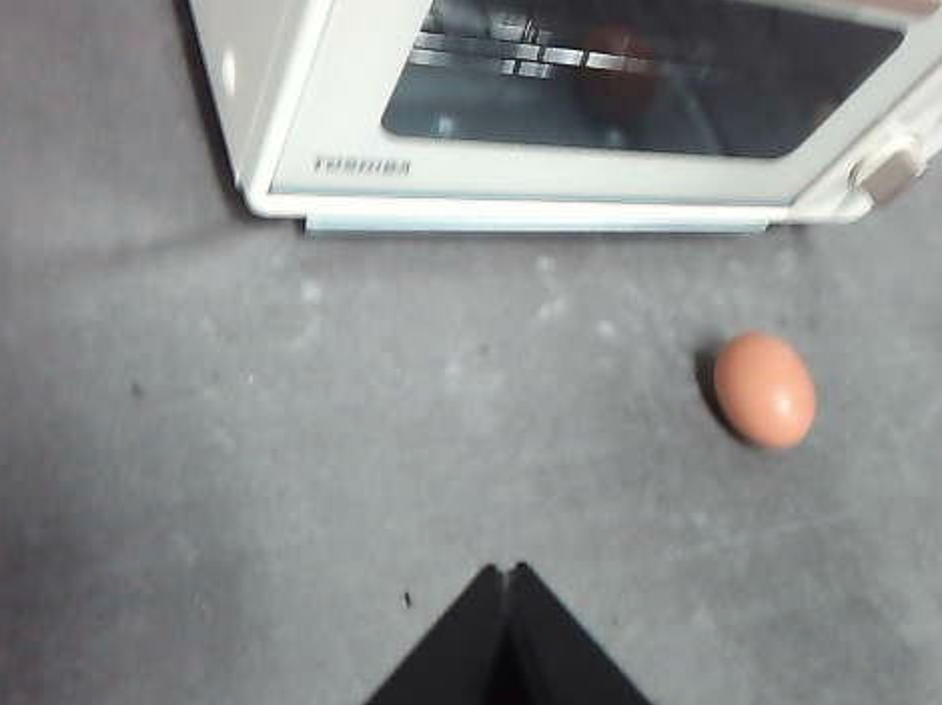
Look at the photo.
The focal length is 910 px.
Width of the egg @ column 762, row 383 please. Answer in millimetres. Approximately 45mm.
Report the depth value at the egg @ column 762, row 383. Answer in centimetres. Approximately 43cm.
